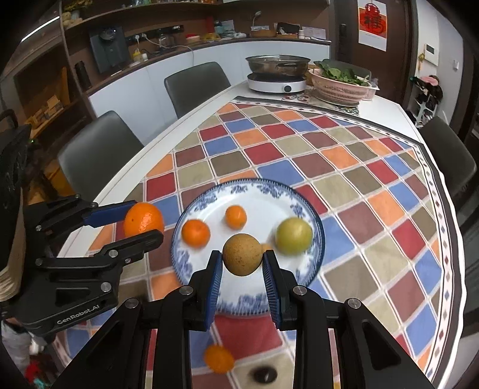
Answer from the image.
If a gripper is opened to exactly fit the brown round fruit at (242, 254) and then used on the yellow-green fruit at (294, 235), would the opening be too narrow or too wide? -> too narrow
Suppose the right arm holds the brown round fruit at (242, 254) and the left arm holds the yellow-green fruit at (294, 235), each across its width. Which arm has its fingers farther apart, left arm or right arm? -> left arm
